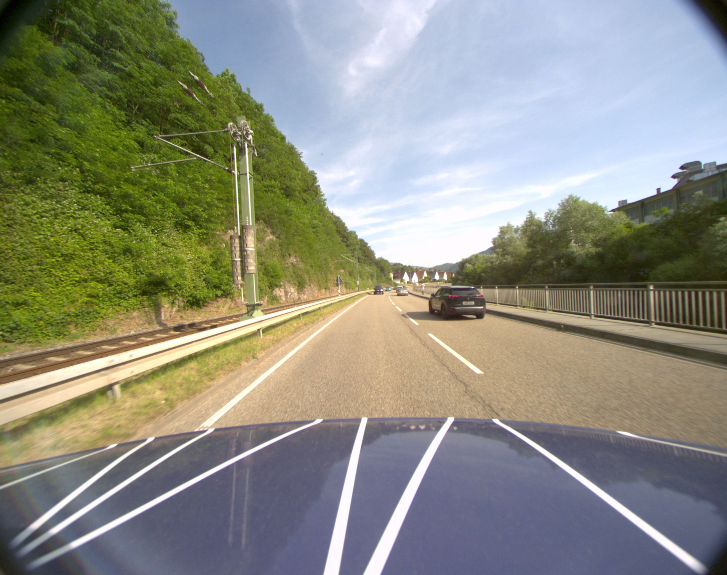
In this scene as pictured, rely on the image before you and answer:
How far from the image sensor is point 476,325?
10245 mm

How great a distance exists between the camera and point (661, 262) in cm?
2424

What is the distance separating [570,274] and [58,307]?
42.6m

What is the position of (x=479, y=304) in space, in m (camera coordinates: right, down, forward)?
(4.21, 0.51, 9.41)

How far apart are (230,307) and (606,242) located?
45134 mm

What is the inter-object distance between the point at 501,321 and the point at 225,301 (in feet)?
58.9

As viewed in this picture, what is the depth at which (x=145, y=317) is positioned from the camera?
1219cm

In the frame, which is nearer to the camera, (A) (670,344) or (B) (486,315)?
(A) (670,344)

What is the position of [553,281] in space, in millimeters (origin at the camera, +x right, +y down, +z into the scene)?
(26092, -1198, 35305)

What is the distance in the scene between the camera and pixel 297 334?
8.70 meters

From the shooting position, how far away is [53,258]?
34.5 ft

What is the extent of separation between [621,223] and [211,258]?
46522 mm

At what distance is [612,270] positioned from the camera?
29476 mm

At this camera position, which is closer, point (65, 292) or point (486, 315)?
point (486, 315)

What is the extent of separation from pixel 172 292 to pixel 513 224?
51.8 meters

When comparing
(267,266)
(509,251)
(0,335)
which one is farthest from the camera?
(509,251)

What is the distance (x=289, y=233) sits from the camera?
35662 mm

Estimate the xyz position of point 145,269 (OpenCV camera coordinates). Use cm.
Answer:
(-1128, -108, 1315)

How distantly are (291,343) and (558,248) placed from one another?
44770mm

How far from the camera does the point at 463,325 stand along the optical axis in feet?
34.7

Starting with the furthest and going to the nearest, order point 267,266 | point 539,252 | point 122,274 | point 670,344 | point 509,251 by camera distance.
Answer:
point 509,251, point 539,252, point 267,266, point 122,274, point 670,344

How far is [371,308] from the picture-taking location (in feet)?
65.1
